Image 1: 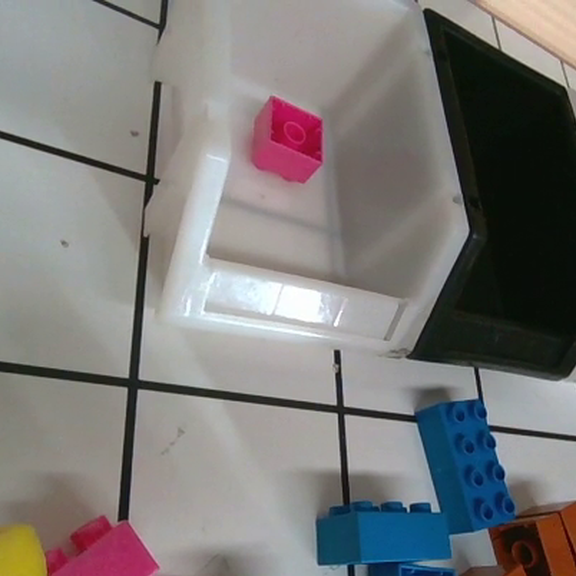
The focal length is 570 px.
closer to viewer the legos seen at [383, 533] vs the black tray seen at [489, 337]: legos
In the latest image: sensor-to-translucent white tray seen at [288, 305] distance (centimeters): 23
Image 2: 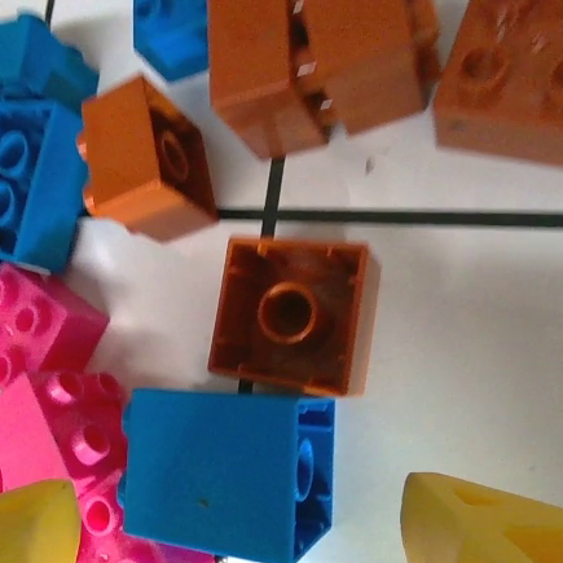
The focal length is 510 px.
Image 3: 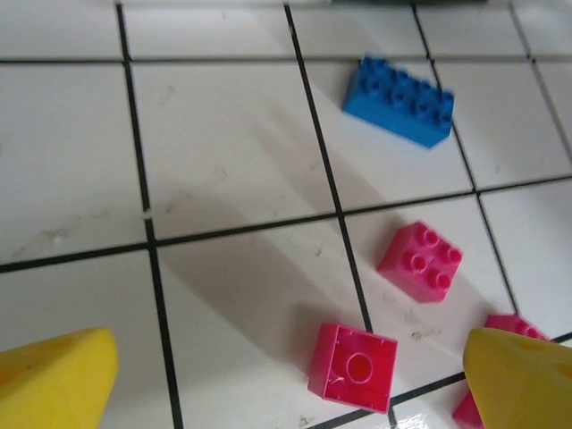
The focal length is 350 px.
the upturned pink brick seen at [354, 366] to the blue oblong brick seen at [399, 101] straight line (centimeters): 14
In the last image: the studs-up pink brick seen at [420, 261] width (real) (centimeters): 4
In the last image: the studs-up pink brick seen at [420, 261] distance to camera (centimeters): 18
